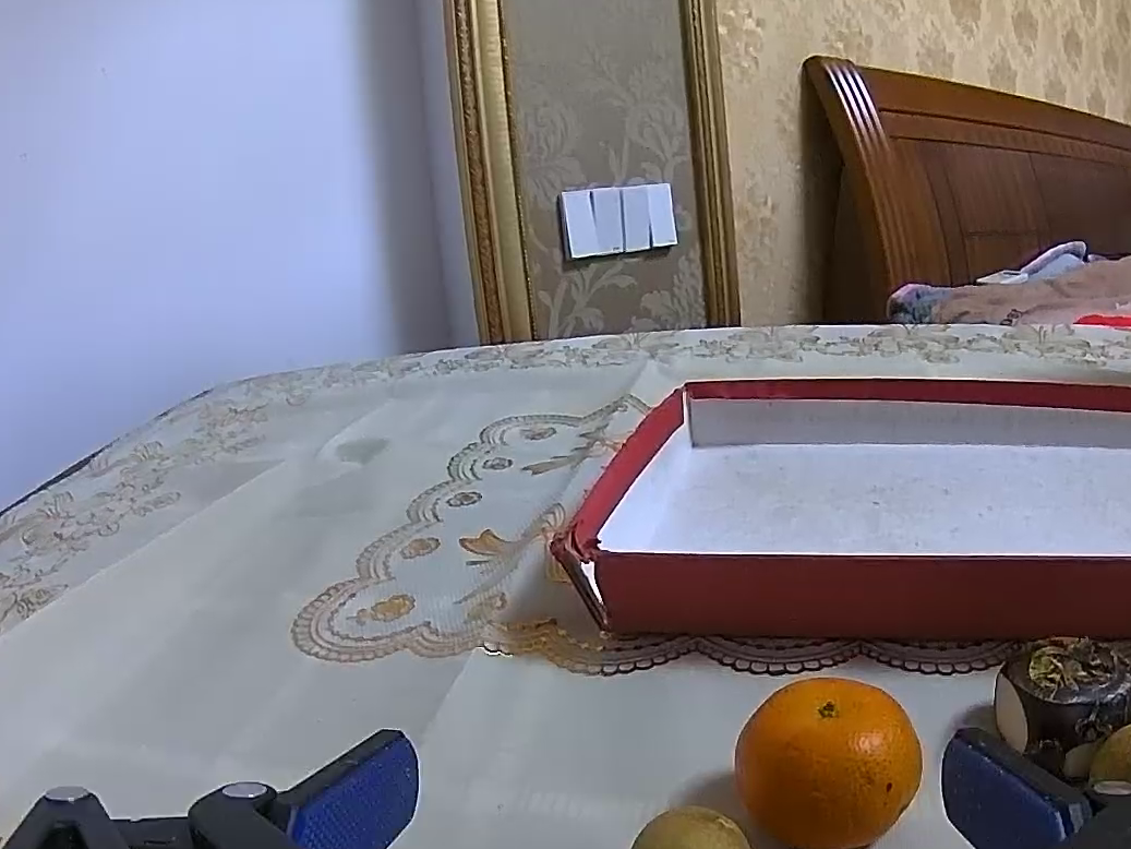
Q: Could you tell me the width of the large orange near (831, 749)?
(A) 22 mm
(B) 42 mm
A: (B)
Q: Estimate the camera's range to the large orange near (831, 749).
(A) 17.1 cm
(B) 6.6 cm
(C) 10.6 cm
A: (A)
